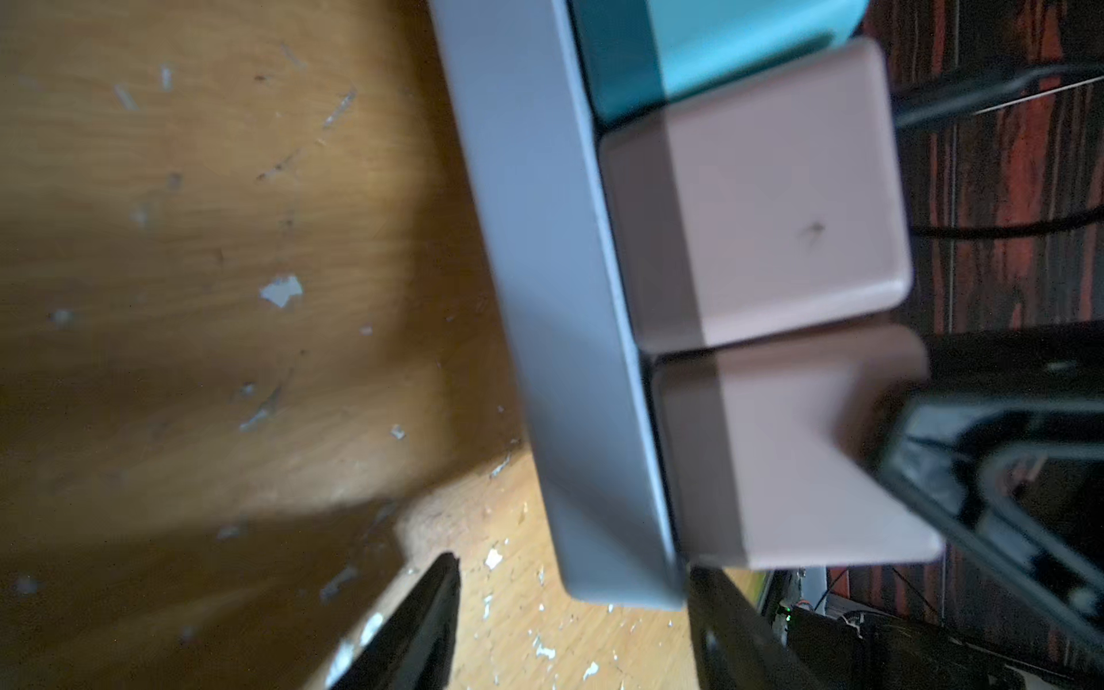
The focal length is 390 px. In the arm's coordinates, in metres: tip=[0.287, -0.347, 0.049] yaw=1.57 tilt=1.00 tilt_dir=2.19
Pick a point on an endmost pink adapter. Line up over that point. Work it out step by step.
Endmost pink adapter: pixel (776, 465)
Spot straight below the gripper: (566, 568)
Error right in the image ~ 0.004 m
Error up in the image ~ 0.029 m
Image right, in the arm's axes = (cos(yaw), sin(yaw)) = (cos(1.57), sin(1.57)) = (0.001, 1.000)
Image up, in the arm's axes = (-sin(yaw), cos(yaw)) = (-1.000, 0.001)
Move = error right * image right + error up * image up = 0.004 * (0.001, 1.000) + 0.029 * (-1.000, 0.001) = (-0.029, 0.004) m
Goal = tip + move = (0.287, -0.347) + (-0.029, 0.004) = (0.258, -0.343) m
Distance to move = sqrt((-0.029)**2 + 0.004**2) = 0.029 m
Lined up already (within 0.02 m)? 0.029 >= 0.02, so no
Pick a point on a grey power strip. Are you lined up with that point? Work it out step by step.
Grey power strip: pixel (538, 269)
Spot straight below the gripper: (566, 568)
Error right in the image ~ -0.022 m
Error up in the image ~ 0.063 m
Image right, in the arm's axes = (cos(yaw), sin(yaw)) = (cos(1.57), sin(1.57)) = (0.001, 1.000)
Image up, in the arm's axes = (-sin(yaw), cos(yaw)) = (-1.000, 0.001)
Move = error right * image right + error up * image up = -0.022 * (0.001, 1.000) + 0.063 * (-1.000, 0.001) = (-0.063, -0.022) m
Goal = tip + move = (0.287, -0.347) + (-0.063, -0.022) = (0.224, -0.369) m
Distance to move = sqrt((-0.063)**2 + (-0.022)**2) = 0.067 m
Lined up (within 0.02 m)? 0.067 >= 0.02, so no
